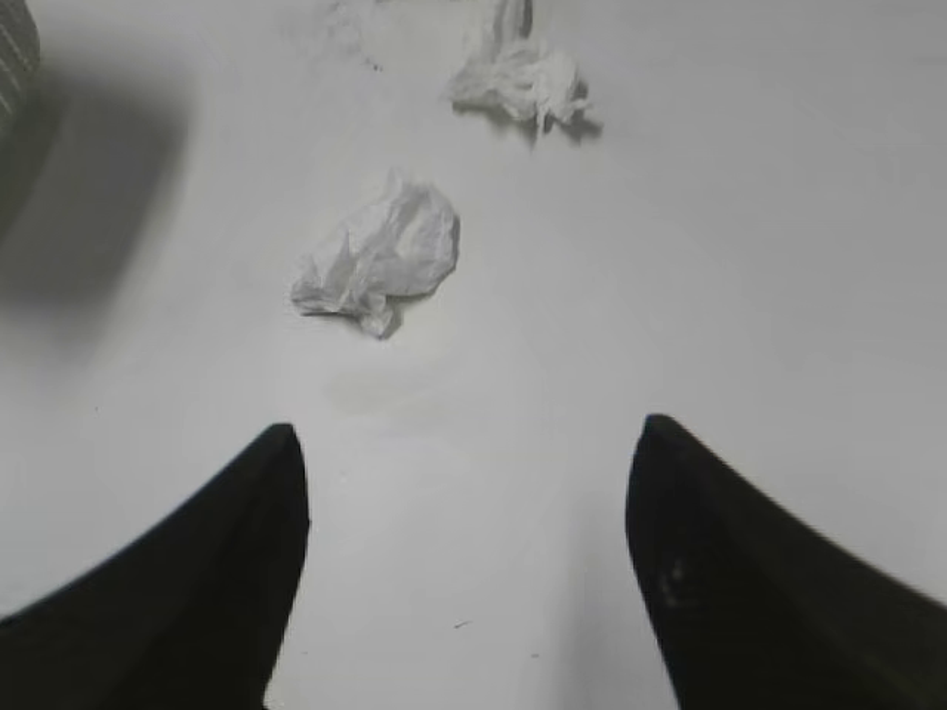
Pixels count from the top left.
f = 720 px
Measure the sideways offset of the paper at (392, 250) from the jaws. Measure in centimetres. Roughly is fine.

Roughly 3 centimetres left for the paper at (392, 250).

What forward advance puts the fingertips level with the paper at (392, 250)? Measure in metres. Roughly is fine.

That'd be 0.17 metres.

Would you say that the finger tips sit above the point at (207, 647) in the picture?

Yes.

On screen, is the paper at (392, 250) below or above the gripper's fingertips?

In the image, the paper at (392, 250) is above the gripper's fingertips.

